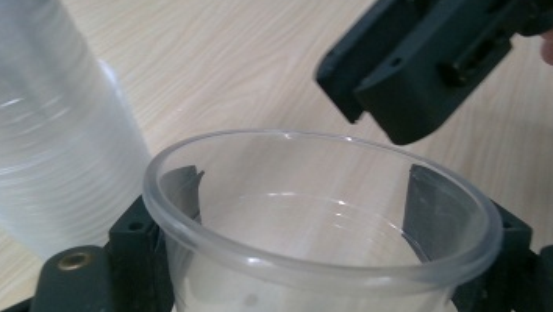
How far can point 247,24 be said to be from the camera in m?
0.361

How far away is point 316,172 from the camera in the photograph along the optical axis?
0.485 feet

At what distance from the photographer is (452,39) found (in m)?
0.085

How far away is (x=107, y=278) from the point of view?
2.37 inches

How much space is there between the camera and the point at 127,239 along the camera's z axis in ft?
0.227

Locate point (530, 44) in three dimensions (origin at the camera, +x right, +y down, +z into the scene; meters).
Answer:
(0.237, -0.104, 0.321)

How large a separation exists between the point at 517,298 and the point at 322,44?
29.2cm

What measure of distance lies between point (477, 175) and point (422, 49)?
170 millimetres

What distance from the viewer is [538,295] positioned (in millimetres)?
66

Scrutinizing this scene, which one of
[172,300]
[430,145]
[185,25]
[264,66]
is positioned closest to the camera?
[172,300]

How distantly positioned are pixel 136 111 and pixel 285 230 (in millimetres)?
172

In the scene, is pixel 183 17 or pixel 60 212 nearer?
pixel 60 212

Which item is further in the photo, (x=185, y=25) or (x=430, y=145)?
(x=185, y=25)

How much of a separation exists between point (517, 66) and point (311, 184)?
0.259 m

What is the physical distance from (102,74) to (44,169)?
0.042m

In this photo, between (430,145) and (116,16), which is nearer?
(430,145)

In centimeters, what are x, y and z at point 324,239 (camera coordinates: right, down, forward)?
(2.3, 4.0, 16.2)

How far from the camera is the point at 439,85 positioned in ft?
0.288

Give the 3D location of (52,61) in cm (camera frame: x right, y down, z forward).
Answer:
(-7.3, -3.1, 10.9)

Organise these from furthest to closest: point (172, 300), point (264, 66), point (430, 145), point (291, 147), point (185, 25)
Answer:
point (185, 25) > point (264, 66) > point (430, 145) > point (291, 147) > point (172, 300)

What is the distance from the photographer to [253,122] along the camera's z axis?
0.256 metres

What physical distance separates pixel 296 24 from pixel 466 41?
0.294m

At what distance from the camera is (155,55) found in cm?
32.4
